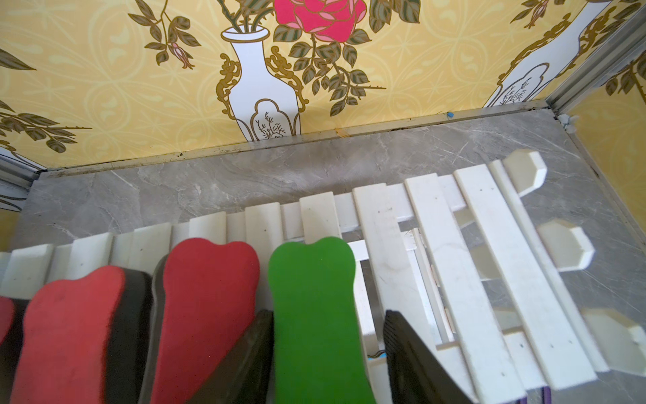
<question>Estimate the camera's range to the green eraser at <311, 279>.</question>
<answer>9.5 centimeters</answer>
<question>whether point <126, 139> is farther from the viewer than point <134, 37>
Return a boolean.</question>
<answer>True</answer>
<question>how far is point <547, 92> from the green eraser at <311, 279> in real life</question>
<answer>73.5 centimeters</answer>
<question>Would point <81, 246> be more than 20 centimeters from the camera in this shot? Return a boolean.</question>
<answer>False</answer>
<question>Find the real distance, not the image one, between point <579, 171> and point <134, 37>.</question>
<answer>78.8 centimeters</answer>
